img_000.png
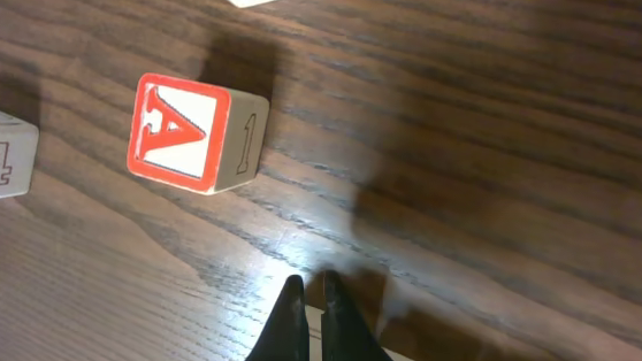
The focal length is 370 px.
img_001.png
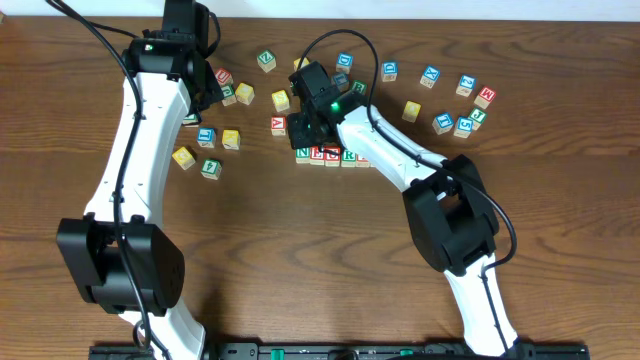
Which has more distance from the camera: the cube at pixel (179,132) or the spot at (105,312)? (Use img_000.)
spot at (105,312)
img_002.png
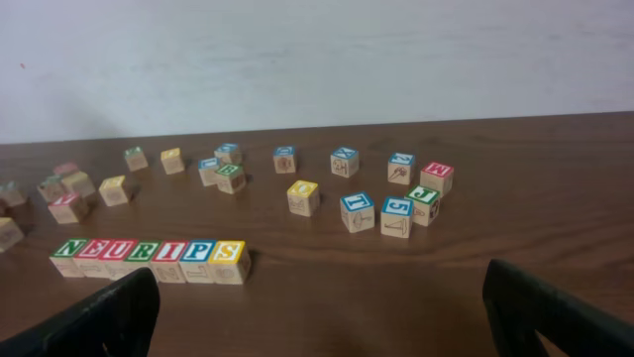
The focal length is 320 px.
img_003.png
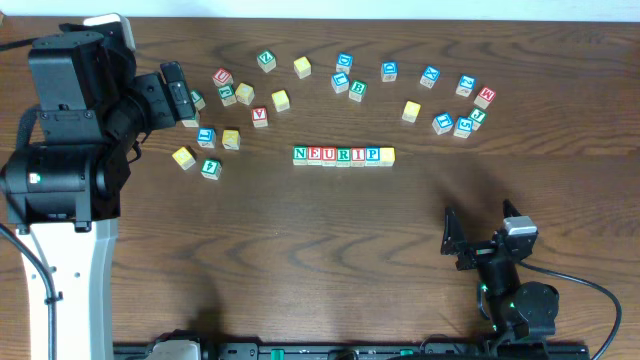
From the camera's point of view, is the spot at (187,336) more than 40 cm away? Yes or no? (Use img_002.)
no
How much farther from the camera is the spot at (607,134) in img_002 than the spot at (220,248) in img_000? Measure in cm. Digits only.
35.1
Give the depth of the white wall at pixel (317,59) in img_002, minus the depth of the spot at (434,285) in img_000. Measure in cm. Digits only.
44.6
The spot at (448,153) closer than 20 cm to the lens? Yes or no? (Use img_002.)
no
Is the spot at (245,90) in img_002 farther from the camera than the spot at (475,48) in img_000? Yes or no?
yes
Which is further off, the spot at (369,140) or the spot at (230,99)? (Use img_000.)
spot at (369,140)
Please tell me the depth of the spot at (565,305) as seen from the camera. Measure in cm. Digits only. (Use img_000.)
11.3
